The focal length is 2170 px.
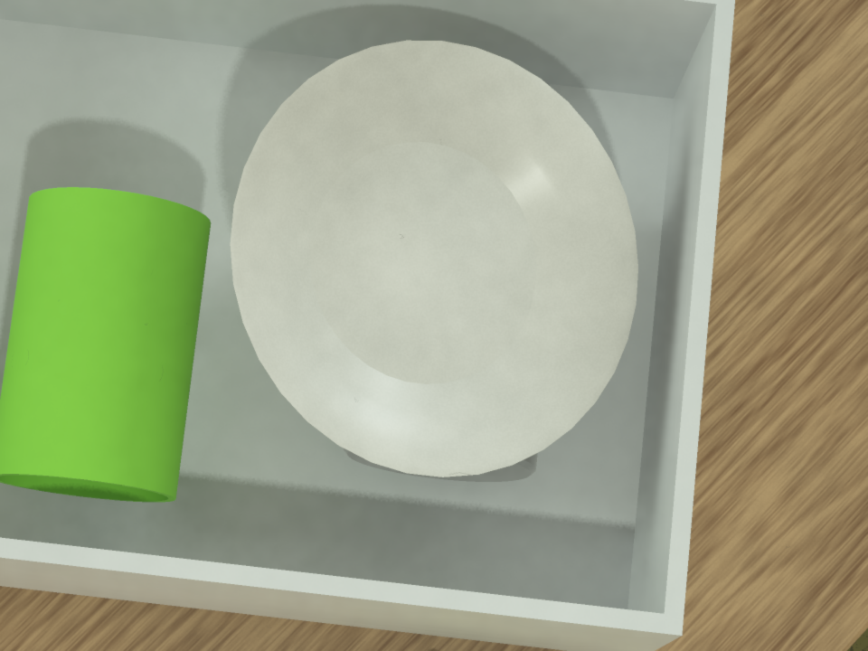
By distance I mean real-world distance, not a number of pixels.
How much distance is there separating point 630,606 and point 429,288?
17.2cm

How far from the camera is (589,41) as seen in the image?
92.7 cm

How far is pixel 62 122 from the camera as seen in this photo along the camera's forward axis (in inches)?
38.24

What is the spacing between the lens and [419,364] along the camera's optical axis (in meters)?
0.852

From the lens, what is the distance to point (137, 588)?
869 millimetres

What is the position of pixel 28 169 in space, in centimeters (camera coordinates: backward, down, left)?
(-96.6, -6.9, 18.0)

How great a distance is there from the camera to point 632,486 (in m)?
0.945

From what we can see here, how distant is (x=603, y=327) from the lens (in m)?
0.869

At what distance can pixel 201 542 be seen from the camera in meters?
0.932

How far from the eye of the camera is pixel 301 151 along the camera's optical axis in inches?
32.79

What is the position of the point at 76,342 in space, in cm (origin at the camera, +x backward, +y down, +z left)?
(-83.7, 0.6, 13.8)

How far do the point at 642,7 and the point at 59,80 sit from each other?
0.270 m

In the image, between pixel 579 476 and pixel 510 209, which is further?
pixel 579 476

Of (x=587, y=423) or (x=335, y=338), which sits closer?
(x=335, y=338)

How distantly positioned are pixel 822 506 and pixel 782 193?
14.3 centimetres

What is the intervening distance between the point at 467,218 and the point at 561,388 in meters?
0.077

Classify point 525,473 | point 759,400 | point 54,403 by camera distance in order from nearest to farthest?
1. point 54,403
2. point 525,473
3. point 759,400
